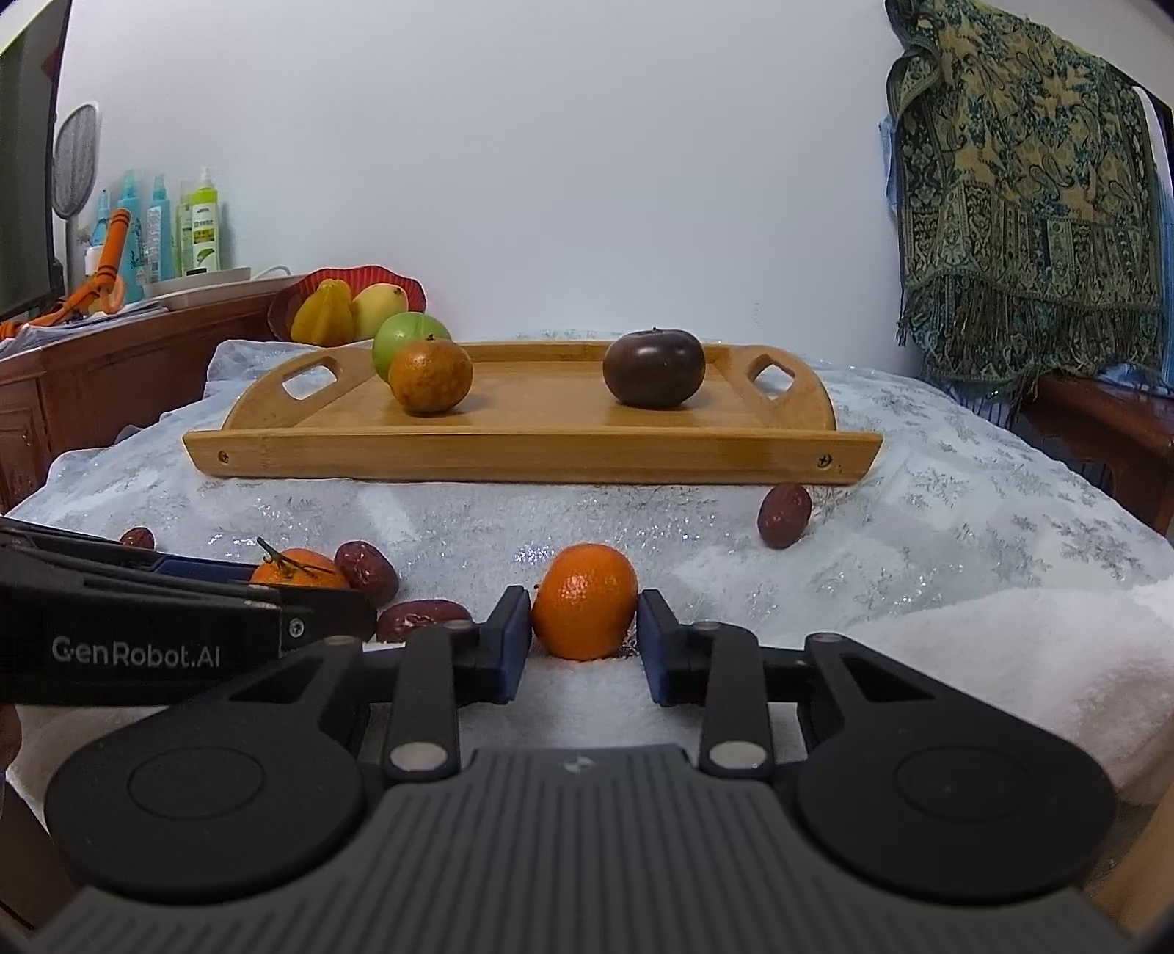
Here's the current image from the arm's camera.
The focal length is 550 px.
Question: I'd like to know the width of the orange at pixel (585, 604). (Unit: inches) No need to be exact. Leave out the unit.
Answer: 1

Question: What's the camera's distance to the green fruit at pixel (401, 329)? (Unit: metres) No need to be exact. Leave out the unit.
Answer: 0.37

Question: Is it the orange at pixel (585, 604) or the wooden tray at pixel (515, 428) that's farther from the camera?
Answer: wooden tray

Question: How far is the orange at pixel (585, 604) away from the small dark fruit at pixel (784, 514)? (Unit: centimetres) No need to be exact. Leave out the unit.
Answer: 11

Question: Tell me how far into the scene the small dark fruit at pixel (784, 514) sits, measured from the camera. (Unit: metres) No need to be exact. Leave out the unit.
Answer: 0.21

